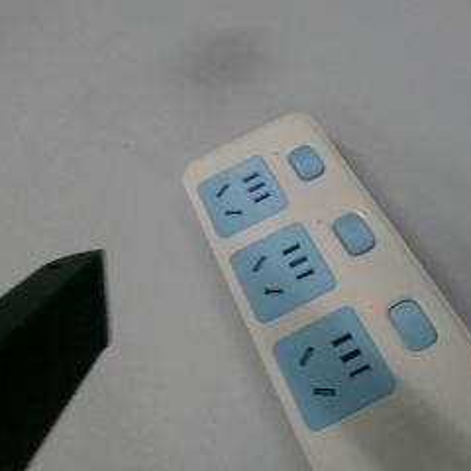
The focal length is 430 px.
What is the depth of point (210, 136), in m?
0.251
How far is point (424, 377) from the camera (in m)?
0.144
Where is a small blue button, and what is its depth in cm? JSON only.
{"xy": [352, 228], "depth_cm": 17.3}
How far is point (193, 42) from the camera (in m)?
0.293
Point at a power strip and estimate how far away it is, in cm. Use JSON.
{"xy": [401, 403], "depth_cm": 14.2}
